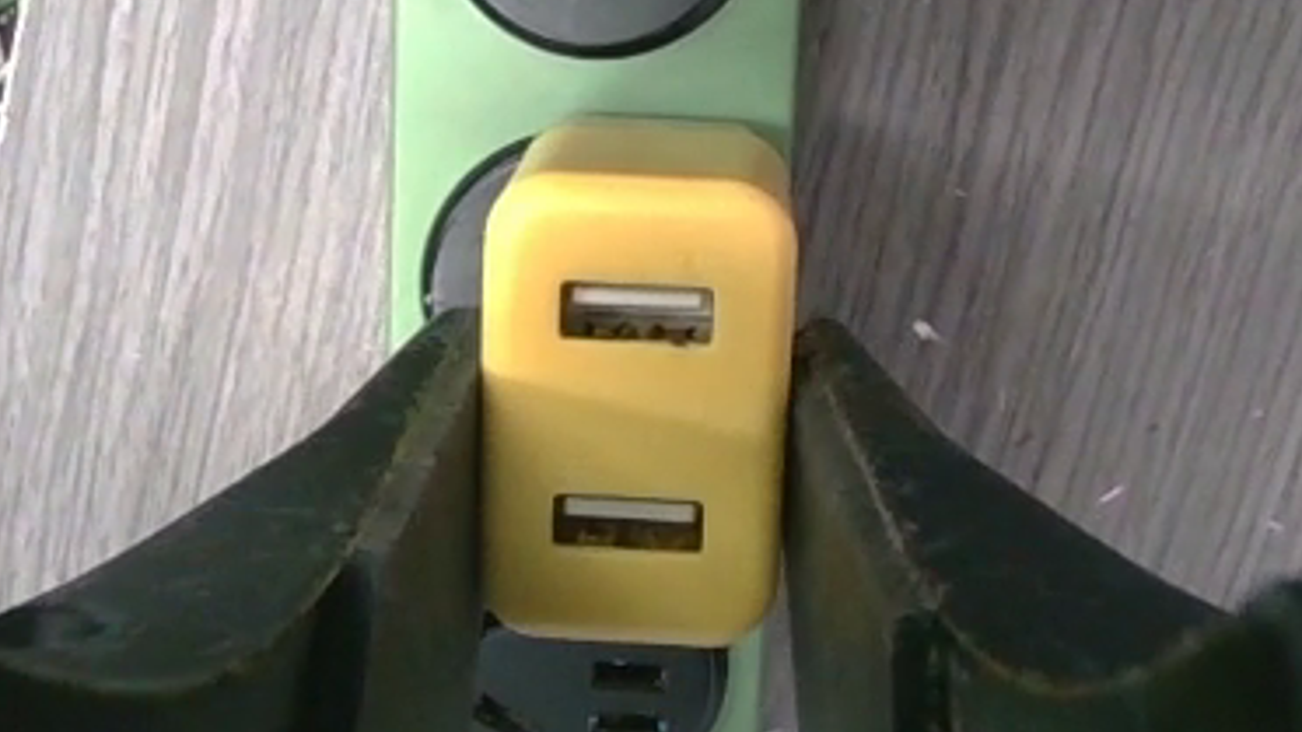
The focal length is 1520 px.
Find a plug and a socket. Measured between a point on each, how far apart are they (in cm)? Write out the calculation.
Plug: at (642, 215), depth ≈ 12.3 cm
Socket: at (589, 709), depth ≈ 16.8 cm
Difference across the image ≈ 5.7 cm
Depth difference = 16.8 − 12.3 = 4.5 cm
Distance = √(difference across the image² + depth difference²) = √(5.7² + 4.5²) = 7.3 cm
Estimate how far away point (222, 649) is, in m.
0.069
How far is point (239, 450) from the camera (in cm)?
20.9
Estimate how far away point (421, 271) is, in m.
0.170
